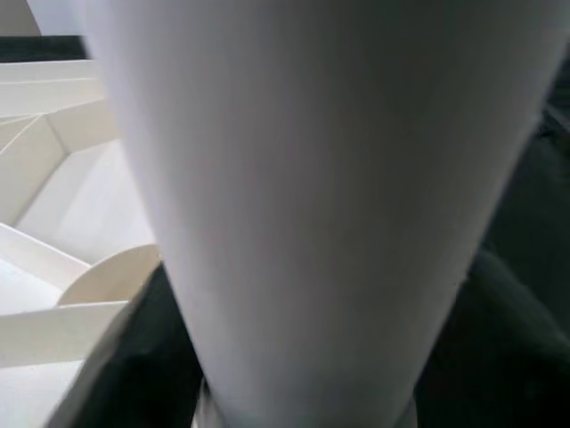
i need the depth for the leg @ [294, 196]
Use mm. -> 42 mm.
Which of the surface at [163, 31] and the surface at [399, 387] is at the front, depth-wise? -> The surface at [163, 31].
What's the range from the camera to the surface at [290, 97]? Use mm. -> 36 mm.
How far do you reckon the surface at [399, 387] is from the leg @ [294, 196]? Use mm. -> 41 mm.
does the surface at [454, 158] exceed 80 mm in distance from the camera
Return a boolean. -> False
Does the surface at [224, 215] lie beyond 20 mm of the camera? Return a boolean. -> True
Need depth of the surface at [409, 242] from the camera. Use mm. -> 47 mm.
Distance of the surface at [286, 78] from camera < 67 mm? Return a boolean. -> True
